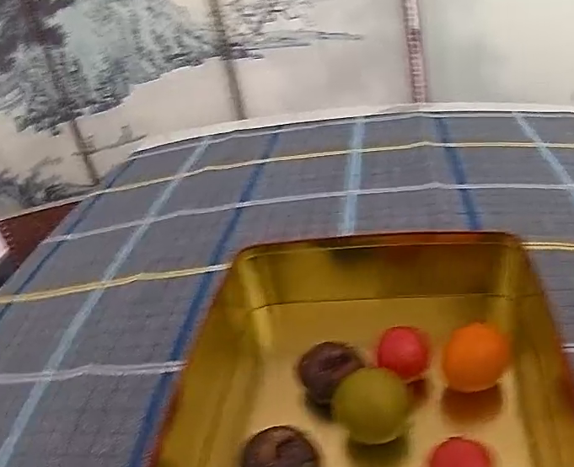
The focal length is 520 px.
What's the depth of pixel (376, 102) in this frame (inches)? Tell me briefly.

Looks like 42.9in.

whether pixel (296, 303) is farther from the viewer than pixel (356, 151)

no

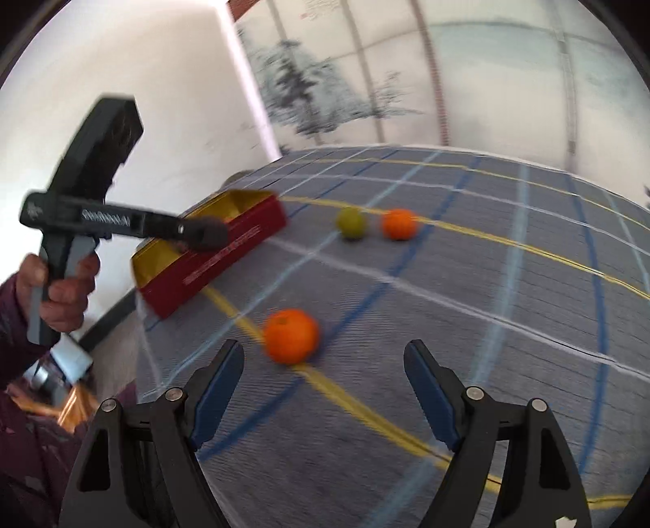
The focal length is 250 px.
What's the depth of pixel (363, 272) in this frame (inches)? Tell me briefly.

Looks like 9.2in.

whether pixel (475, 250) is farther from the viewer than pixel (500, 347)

yes

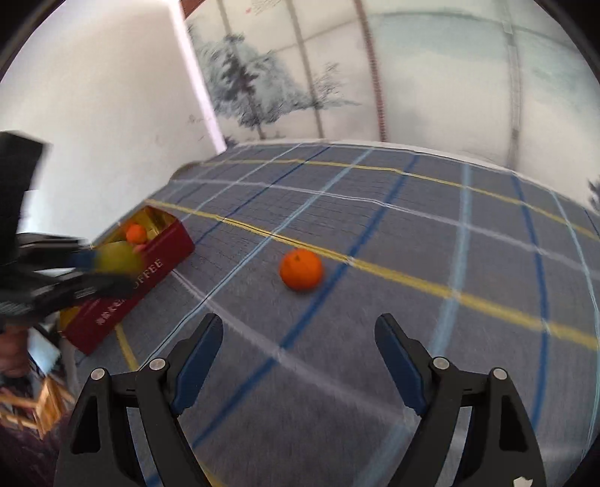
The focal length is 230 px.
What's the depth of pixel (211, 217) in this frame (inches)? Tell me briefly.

Looks like 14.0in.

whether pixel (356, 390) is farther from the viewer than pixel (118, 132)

no

